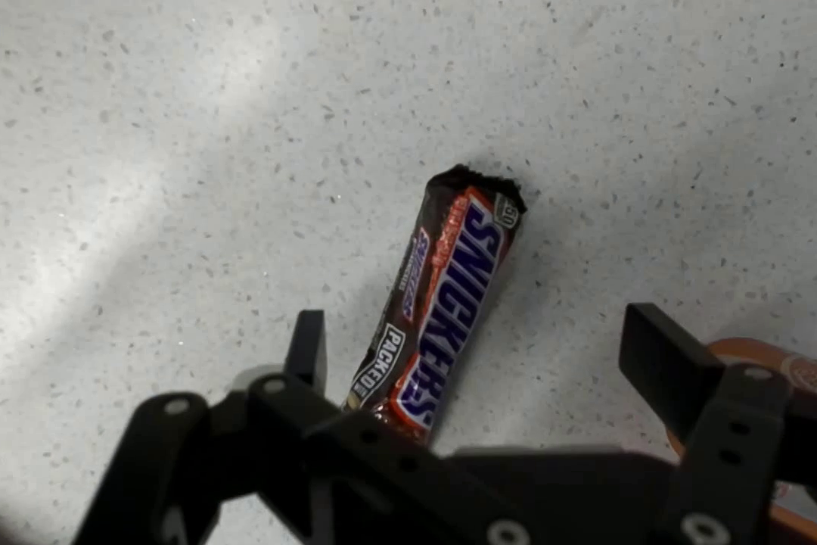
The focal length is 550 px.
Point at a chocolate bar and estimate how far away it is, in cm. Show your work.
Position in the image: (471, 210)
Opposite edges: (395, 282), (478, 317)
Size in the image = √((478 - 395)² + (317 - 282)²) = 90 px
Physical size ≈ 3.0 cm
Depth = focal length × physical size / size in the image = 550 × 3.0 / 90 = 18.3 cm
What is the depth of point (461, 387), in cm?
21.7
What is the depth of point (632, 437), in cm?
22.6
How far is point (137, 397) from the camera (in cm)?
20.6
